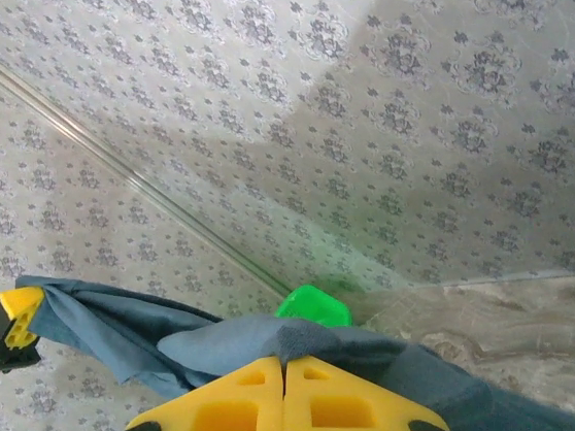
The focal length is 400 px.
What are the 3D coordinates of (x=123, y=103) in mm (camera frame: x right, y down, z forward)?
(-297, -202, 722)

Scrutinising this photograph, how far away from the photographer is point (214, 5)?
0.480 metres

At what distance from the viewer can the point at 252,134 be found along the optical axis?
0.640 meters

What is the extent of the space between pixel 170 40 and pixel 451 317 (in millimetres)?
629

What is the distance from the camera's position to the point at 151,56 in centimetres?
59.4

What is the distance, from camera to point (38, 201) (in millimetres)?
798

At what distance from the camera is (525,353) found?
566mm

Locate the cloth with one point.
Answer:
(299, 339)

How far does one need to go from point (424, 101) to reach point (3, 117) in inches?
31.47

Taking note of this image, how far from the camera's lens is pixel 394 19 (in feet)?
1.329

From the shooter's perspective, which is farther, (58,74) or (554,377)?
(58,74)

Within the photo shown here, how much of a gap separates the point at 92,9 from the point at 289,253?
593mm

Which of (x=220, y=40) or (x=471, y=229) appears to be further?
(x=471, y=229)

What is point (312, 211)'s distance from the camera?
746 mm

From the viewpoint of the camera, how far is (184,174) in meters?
0.836

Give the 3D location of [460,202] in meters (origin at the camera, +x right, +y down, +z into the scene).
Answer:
(0.242, -0.018, 0.568)

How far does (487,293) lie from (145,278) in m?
0.686

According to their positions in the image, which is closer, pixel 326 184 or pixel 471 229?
pixel 471 229
